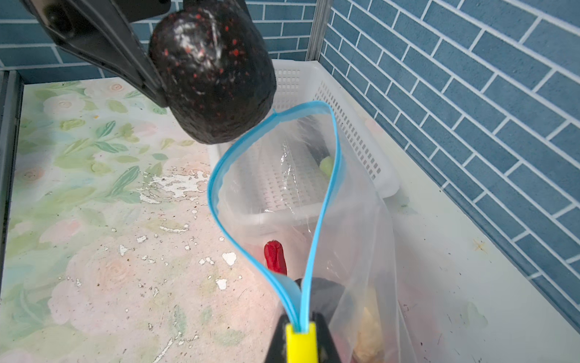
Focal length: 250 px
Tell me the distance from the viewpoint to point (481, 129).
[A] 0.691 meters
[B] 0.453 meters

[B] 0.453 meters

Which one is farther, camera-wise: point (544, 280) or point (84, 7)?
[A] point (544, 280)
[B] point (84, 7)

[A] point (544, 280)

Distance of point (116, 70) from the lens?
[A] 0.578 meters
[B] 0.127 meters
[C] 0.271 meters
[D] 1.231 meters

[B] 0.127 meters

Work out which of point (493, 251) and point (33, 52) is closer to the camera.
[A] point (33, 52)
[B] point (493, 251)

[B] point (493, 251)

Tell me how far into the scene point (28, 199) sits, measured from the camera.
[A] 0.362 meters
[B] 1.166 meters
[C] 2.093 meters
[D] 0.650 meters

[A] 0.362 meters

